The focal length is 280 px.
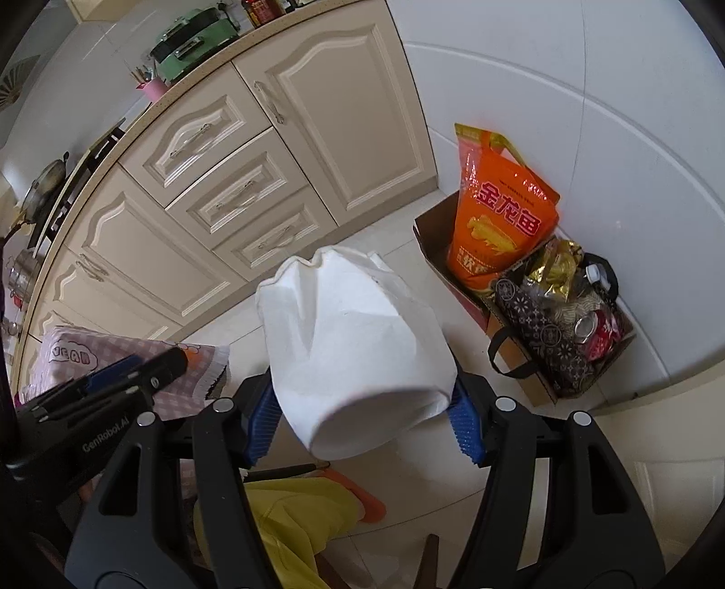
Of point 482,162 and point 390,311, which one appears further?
point 482,162

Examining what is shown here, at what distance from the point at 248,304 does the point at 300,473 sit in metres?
0.71

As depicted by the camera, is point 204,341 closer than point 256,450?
No

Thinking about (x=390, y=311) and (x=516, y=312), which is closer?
(x=390, y=311)

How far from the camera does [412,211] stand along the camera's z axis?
1.02m

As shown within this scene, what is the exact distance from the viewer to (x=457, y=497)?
0.52m

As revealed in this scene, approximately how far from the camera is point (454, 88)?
1.695 feet

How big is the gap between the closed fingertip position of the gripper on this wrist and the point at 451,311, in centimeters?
70.9

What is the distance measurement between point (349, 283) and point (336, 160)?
769mm

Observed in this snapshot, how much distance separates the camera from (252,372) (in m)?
0.91

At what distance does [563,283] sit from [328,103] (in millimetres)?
685

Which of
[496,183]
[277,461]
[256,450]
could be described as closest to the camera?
[256,450]

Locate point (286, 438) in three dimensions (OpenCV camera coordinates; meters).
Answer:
(-0.242, 0.495, 0.744)

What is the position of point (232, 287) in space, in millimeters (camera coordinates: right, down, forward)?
(-511, 30, 999)

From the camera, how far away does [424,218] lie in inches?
29.24

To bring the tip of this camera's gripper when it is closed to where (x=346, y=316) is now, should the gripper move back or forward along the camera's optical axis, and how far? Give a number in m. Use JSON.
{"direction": "back", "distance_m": 0.035}

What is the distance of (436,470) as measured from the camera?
0.58m

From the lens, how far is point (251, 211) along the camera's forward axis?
79.7 cm

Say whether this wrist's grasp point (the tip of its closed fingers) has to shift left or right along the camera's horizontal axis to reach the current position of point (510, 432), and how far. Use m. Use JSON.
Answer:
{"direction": "right", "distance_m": 0.039}

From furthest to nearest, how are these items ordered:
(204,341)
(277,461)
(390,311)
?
(204,341) → (277,461) → (390,311)

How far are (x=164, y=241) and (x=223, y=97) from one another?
0.49 metres

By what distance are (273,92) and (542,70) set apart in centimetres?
59.2

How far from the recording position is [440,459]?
589 mm

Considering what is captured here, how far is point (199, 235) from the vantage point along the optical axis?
775 millimetres

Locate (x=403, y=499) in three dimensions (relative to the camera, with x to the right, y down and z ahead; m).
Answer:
(0.102, 0.573, 0.558)

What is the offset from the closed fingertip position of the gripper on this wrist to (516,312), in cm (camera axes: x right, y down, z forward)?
(26.8, 2.3, 31.4)

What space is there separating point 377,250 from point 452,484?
2.565 ft
